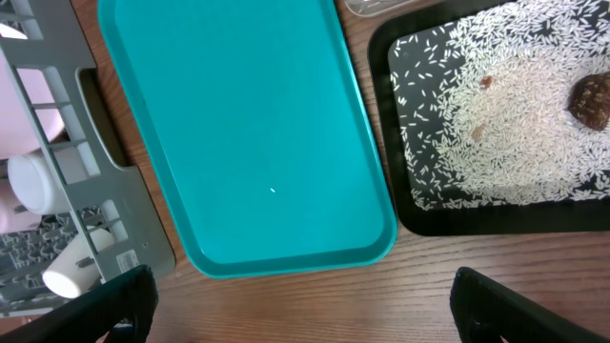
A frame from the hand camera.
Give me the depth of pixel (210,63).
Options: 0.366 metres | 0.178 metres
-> 0.366 metres
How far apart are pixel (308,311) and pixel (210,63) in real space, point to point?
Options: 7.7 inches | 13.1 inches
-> 13.1 inches
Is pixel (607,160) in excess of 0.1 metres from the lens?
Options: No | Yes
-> Yes
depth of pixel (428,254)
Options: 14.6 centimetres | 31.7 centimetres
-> 31.7 centimetres
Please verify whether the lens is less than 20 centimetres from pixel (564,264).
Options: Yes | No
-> No
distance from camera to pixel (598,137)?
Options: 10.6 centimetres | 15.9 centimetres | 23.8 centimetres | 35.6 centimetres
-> 23.8 centimetres
